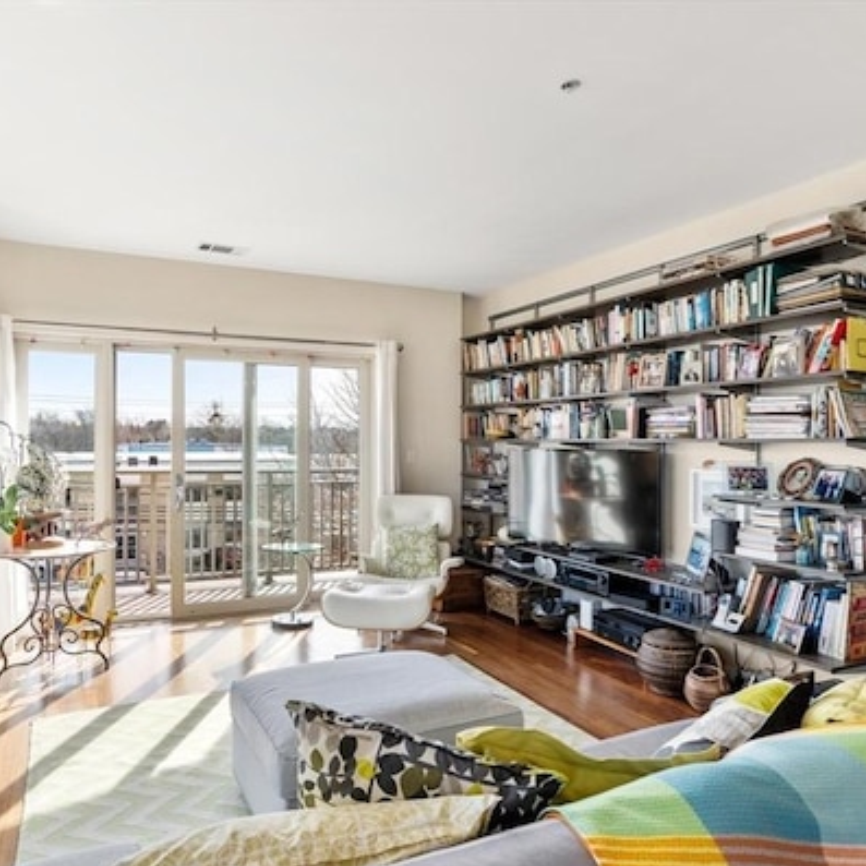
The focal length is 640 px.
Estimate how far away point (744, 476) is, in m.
3.260
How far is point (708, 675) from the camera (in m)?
3.135
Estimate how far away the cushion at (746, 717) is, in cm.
131.3
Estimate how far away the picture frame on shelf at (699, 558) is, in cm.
343.0
